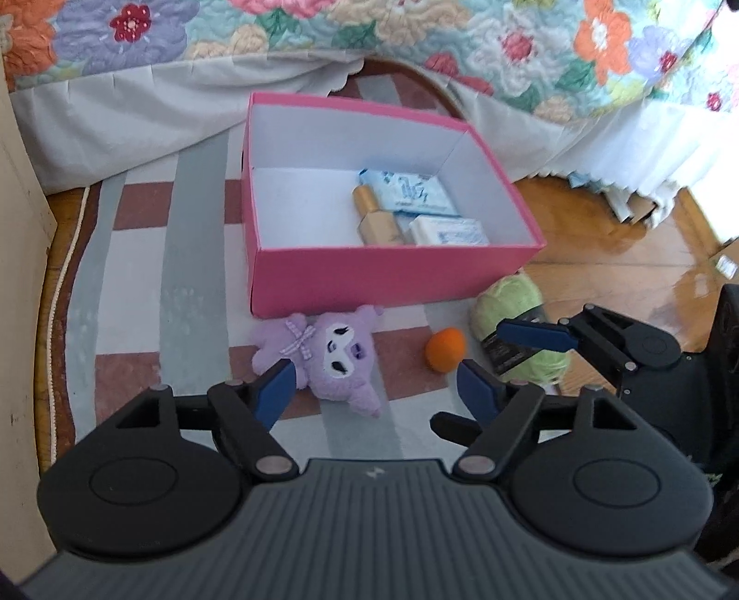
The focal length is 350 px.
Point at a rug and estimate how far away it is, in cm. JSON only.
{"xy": [157, 309], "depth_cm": 27.2}
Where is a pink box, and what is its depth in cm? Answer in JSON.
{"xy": [306, 147], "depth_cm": 38.6}
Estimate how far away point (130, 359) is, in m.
0.241
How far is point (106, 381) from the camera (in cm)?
22.2
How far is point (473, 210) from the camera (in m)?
0.432
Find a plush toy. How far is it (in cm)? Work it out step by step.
Pixel: (332, 353)
Endpoints: (252, 359), (374, 360)
Apparent size = sqrt((374 - 252)^2 + (360 - 359)^2) = 122 px
True size: about 10.2 cm
Depth = focal length * true size / apparent size = 350 * 10.2 / 122 = 29.3 cm
